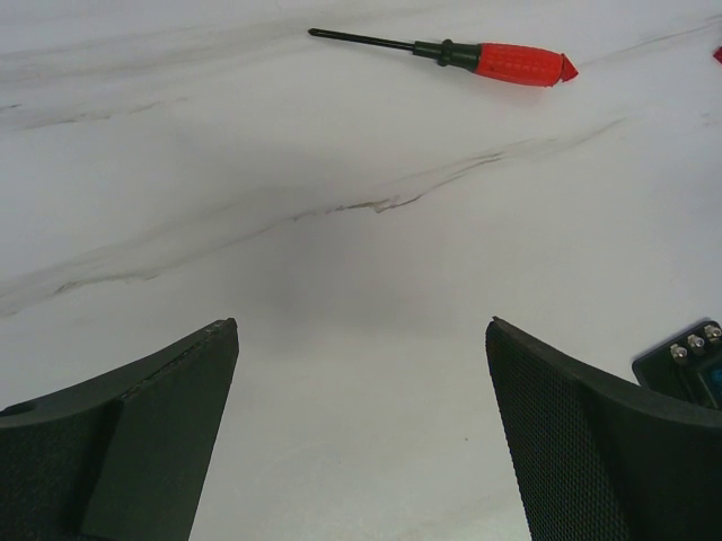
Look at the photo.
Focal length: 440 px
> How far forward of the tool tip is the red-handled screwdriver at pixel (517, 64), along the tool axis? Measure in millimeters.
202 millimeters
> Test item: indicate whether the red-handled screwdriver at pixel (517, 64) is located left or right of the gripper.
right
